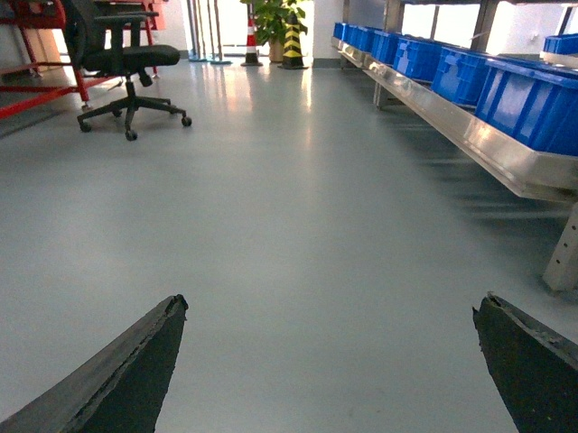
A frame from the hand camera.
Are the camera and the point at (362, 43) separated by more than 100 centimetres? Answer in JSON.
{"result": true}

please estimate depth for the steel rack @ (506, 158)
Give it in cm. Answer in JSON.
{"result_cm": 88.6}

As seen in the photo, which lies farther from the camera: the point at (516, 124) or the point at (104, 385)? Answer in JSON.
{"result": "point at (516, 124)"}

the depth at the point at (515, 395), in cm? Answer in JSON.
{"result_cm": 8.4}

Checking: how far is the point at (85, 65) from my camera right now, in cm? Answer in JSON.
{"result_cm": 190.2}

I want to know how far the point at (362, 43) is from the steel rack @ (506, 158). Give it in cm. Answer in JSON.
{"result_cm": 200.9}

